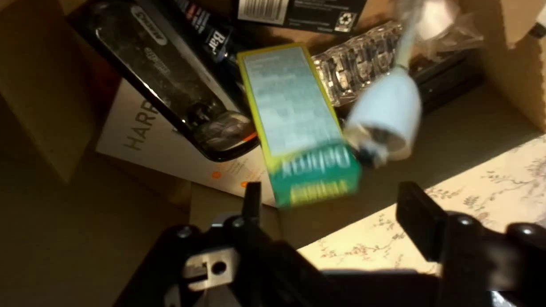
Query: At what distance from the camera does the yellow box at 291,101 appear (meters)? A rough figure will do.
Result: 0.21
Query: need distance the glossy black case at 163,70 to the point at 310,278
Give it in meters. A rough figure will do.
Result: 0.18
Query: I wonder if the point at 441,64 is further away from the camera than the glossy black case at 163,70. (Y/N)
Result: Y
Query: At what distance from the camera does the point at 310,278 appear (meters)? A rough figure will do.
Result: 0.08
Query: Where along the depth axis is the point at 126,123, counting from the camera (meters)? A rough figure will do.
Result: 0.27
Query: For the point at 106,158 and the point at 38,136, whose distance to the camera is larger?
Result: point at 106,158
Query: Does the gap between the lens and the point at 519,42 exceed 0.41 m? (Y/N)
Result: N
